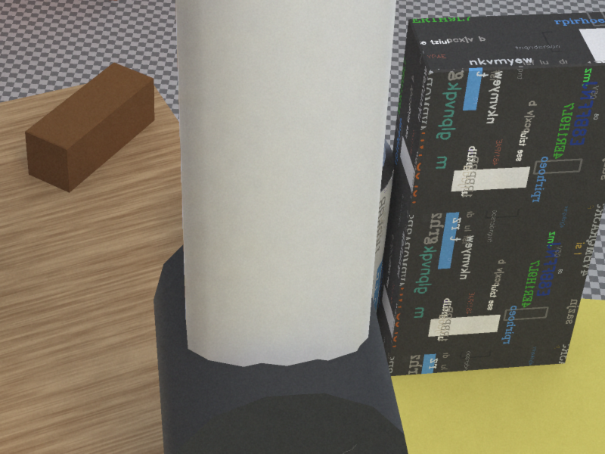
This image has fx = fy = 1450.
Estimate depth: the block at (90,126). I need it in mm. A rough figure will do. Approx. 752 mm.
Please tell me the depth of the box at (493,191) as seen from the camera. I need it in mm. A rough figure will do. Approx. 603 mm.
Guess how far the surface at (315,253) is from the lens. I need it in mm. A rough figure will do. Approx. 368 mm.
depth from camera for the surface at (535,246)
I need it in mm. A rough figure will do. Approx. 628 mm.
